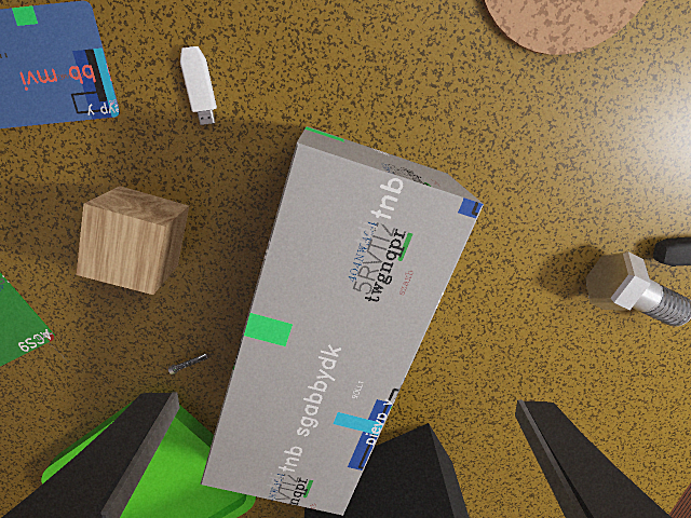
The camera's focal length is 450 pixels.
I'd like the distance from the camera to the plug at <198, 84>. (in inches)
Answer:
Maybe 9.0 in.
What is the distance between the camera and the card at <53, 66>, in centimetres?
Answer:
It's about 22.8 cm away.
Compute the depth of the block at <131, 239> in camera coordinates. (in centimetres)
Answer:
I'd estimate 22.3 cm.
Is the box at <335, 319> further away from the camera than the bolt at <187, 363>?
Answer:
no
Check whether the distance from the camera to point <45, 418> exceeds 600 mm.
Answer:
no
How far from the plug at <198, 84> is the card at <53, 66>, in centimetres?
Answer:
About 7.4 cm, straight-line.
